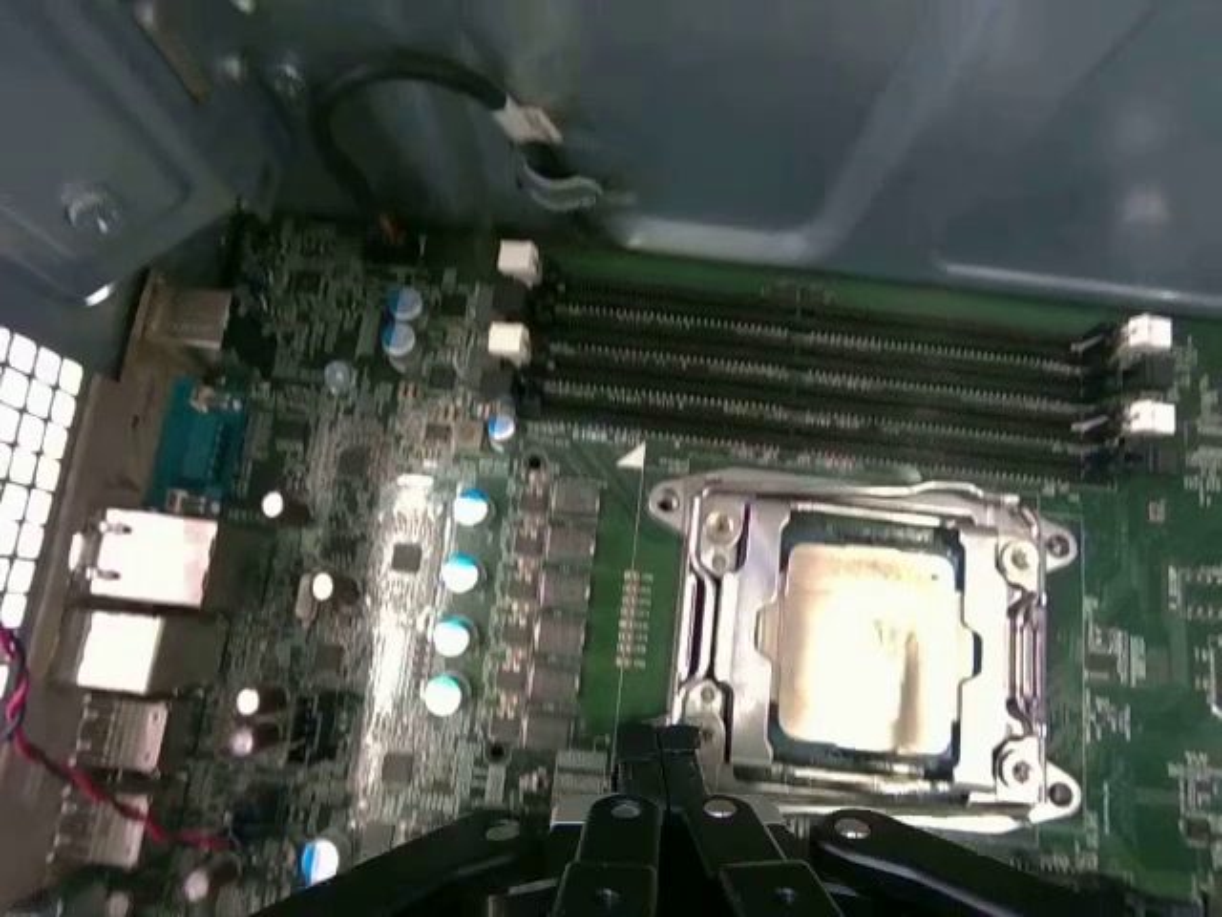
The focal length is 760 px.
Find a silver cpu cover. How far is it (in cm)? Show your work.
Position in the image: (863, 621)
Endpoints: (677, 639), (1043, 661)
Size in the image = sqrt((1043 - 677)^2 + (661 - 639)^2) = 367 px
Physical size: about 8.3 cm
Distance from the camera = focal length * physical size / size in the image = 760 * 8.3 / 367 = 17.2 cm
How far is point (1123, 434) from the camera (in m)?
0.17
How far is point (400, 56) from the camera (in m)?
0.14
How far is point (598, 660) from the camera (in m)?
0.17
